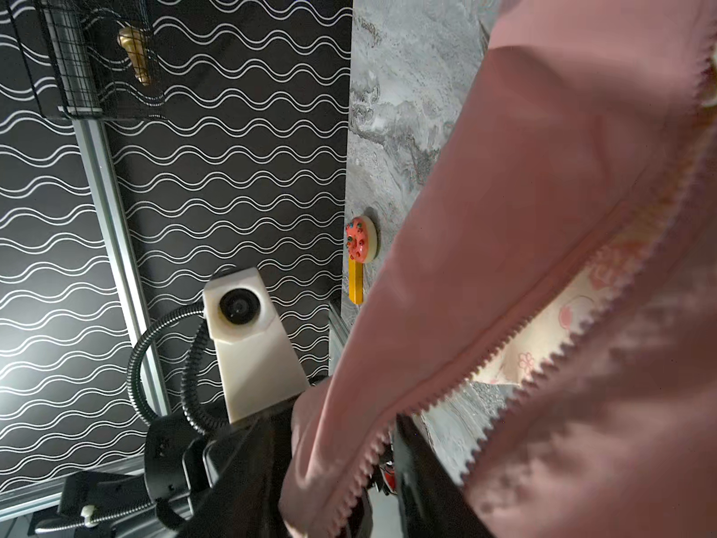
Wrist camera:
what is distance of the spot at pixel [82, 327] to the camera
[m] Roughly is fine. 0.49 m
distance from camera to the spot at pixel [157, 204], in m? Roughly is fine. 0.48 m
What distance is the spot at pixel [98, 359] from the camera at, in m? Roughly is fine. 0.53 m
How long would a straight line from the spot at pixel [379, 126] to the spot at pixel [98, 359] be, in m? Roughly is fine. 0.63 m
